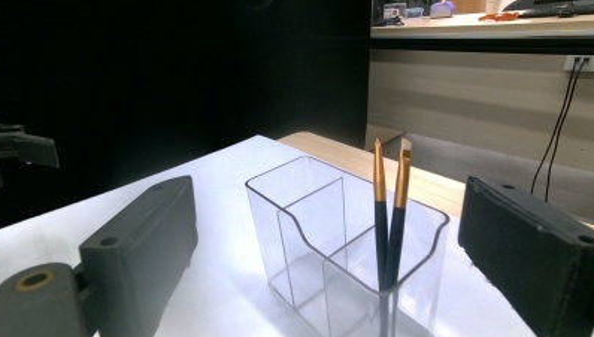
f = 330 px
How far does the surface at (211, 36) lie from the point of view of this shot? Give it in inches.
50.8
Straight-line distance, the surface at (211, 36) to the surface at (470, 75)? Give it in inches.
41.6
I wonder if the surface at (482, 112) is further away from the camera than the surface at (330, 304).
yes
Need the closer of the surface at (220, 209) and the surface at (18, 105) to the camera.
surface at (220, 209)
